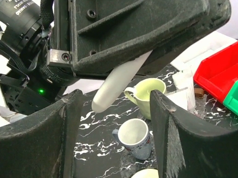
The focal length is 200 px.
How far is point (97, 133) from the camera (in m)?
0.582
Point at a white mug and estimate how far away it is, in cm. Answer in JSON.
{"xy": [132, 134], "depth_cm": 46.1}
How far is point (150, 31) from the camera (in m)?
0.095
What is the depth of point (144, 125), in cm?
44.6
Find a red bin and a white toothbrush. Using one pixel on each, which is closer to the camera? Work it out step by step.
Red bin: pixel (228, 68), depth: about 62.7 cm
White toothbrush: pixel (116, 84), depth: about 13.3 cm
Depths: 13.3 < 62.7
Closer: white toothbrush
